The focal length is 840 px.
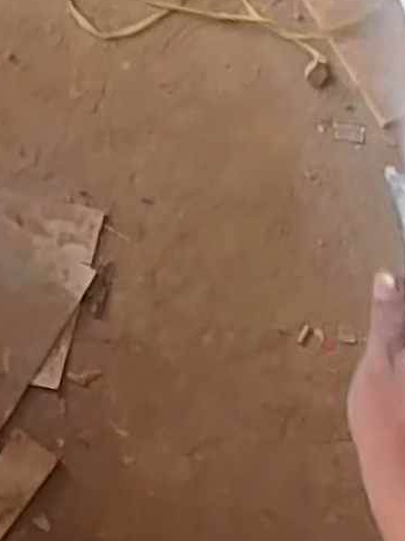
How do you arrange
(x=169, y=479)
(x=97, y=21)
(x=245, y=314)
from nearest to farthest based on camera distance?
(x=169, y=479), (x=245, y=314), (x=97, y=21)

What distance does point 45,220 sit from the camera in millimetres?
1481

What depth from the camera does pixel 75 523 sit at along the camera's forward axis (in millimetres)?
1330

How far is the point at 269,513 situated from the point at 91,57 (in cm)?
90.0

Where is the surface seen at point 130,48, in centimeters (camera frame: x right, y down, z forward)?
(-14.2, -43.5, 162.3)

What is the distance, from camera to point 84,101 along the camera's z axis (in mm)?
1568

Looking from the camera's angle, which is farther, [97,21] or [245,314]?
[97,21]

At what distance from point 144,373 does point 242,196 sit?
0.37 metres

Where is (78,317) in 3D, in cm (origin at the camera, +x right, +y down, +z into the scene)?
(-21.0, 7.9, 142.3)

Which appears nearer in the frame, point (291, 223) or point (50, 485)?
point (50, 485)

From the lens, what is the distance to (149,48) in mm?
1624

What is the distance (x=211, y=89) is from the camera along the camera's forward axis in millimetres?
1607

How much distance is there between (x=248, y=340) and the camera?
1470mm

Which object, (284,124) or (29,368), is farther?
(284,124)

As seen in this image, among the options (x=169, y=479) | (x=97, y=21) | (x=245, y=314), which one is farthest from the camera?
(x=97, y=21)

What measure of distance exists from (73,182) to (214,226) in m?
0.27

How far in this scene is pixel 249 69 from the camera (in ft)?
5.34

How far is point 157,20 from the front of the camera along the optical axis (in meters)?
1.65

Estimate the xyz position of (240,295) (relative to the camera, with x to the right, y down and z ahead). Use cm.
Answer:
(6.7, 4.3, 146.5)

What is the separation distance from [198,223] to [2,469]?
0.52m

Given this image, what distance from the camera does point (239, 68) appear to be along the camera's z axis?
162.7cm

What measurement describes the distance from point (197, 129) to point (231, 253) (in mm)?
261

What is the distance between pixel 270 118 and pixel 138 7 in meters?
0.36
